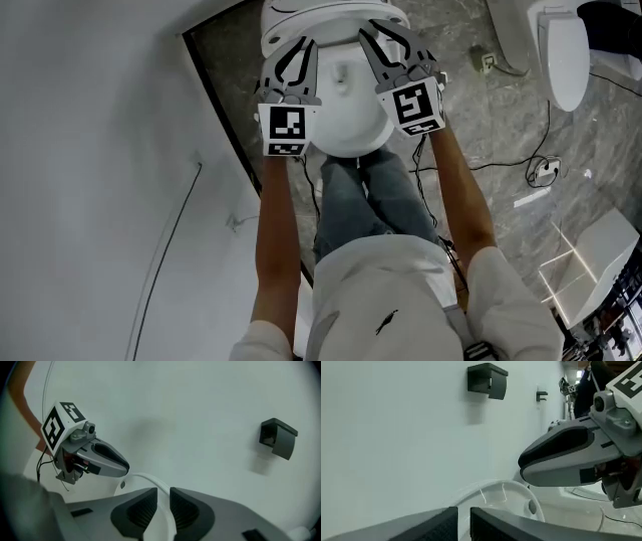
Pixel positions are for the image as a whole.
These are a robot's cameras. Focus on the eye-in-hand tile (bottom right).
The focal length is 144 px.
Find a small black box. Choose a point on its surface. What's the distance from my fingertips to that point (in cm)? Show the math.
Where the fingertips would meet: pixel (472, 504), depth ≈ 11.0 cm
Small black box: pixel (486, 379), depth ≈ 52.3 cm
Ahead = object depth − fingertip depth = 52.3 − 11.0 = 41.3 cm
Right of the fingertips ≈ 8.2 cm
Down from the fingertips ≈ -27.6 cm
Total distance = √(ahead² + right² + down²) = √(41.3² + 8.2² + (-27.6)²) = 50.3 cm
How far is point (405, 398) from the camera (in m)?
0.386
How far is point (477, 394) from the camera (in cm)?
62.9
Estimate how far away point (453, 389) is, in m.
0.515
